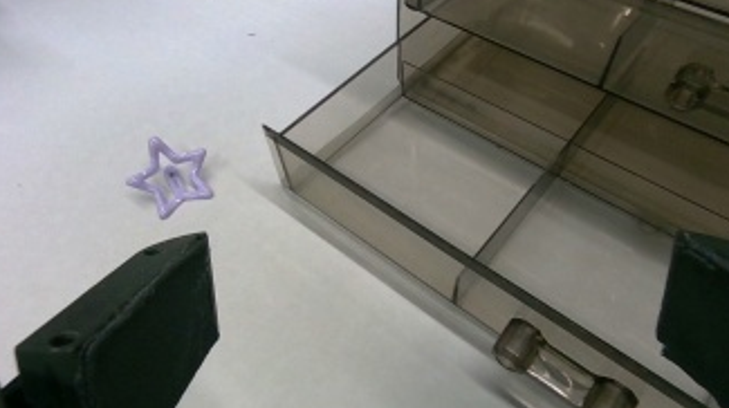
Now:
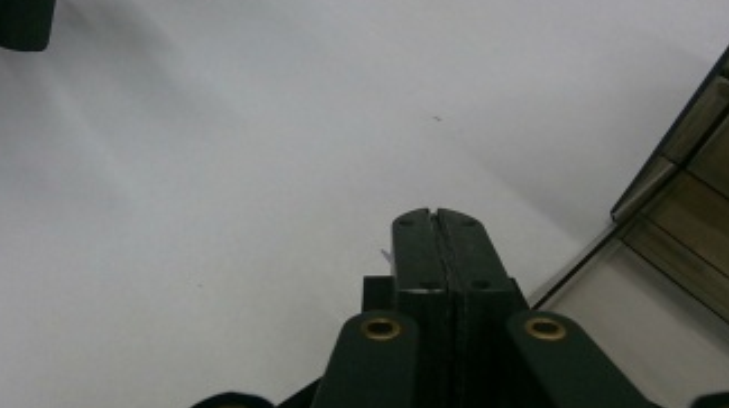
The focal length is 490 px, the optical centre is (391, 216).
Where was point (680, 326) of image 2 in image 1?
[453, 152]
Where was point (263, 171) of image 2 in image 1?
[86, 94]
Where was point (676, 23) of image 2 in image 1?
out of view
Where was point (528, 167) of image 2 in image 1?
[330, 58]
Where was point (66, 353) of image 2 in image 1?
out of view
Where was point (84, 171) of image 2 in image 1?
out of view
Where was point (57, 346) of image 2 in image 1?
out of view
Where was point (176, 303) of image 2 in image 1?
out of view
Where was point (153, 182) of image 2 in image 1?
out of view
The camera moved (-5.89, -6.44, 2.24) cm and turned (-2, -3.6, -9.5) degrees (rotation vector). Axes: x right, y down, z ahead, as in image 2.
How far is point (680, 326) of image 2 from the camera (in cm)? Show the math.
In image 1: (453, 152)
Lens distortion: small
Corrected for the turn = (453, 152) rotated by (2, 3.6, 9.5) degrees = (496, 148)
Shift in x = 496 - 680 = -184 px
Pixels from centre = 496 - 391 = 105 px
Depth = (focal length * move right - pixels from centre * move ahead) / shift = (490 * (-5.89) - 105 * 2.24) / (-184) = (-2886.1 - 235.2) / (-184) = -3121.3 / (-184) = 17.0 cm
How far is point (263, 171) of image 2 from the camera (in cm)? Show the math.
In image 1: (86, 94)
Lens distortion: small
Corrected for the turn = (86, 94) rotated by (2, 3.6, 9.5) degrees = (149, 35)
Shift in y = 35 - 171 = -136 px
Pixels from centre = 35 - 216 = -181 px
Depth = (focal length * move down - pixels from centre * move ahead) / shift = (490 * (-6.44) - (-181) * 2.24) / (-136) = (-3155.6 - (-405.44)) / (-136) = -2750.16 / (-136) = 20.2 cm
